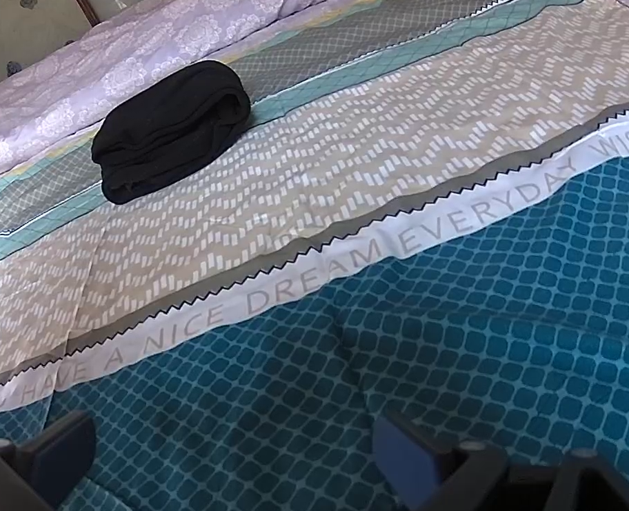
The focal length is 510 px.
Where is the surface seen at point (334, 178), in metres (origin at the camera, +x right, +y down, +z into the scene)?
(0.018, -0.064, 0.427)

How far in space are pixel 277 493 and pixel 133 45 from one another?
1.027 meters

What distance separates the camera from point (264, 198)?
44.5 centimetres

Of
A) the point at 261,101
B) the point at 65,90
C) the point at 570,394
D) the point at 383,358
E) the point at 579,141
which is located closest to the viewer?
the point at 570,394

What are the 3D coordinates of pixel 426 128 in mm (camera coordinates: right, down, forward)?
(101, -113, 443)

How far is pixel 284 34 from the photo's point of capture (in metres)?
0.890

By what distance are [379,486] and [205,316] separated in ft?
0.595

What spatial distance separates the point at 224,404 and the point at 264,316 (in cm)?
6.5

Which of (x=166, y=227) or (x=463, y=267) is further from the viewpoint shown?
(x=166, y=227)

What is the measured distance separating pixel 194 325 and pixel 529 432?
0.738ft

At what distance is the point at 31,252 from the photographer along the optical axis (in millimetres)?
557

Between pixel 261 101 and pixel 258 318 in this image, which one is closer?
pixel 258 318

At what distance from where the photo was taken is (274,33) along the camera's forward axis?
0.919m

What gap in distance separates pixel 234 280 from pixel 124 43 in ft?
2.932

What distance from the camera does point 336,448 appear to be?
225 millimetres

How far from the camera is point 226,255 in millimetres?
395

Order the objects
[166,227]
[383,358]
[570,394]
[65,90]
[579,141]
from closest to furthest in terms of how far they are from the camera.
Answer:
[570,394]
[383,358]
[579,141]
[166,227]
[65,90]

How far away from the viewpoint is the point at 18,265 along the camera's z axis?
21.55 inches

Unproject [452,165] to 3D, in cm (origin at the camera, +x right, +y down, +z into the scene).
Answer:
(10.6, -6.9, 38.1)

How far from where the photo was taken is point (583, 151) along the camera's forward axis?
33.8 centimetres

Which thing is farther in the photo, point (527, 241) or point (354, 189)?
point (354, 189)

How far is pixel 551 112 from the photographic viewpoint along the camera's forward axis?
395 mm

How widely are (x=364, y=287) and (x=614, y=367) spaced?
0.153 meters
